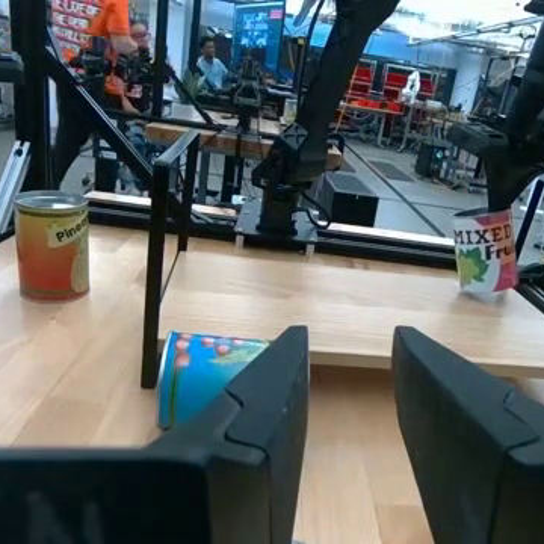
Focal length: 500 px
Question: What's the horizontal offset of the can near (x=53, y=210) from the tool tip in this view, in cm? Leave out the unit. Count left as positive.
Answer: 25.3

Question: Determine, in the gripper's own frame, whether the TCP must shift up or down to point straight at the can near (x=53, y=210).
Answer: down

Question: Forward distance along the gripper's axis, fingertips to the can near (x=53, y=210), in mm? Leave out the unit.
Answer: 354

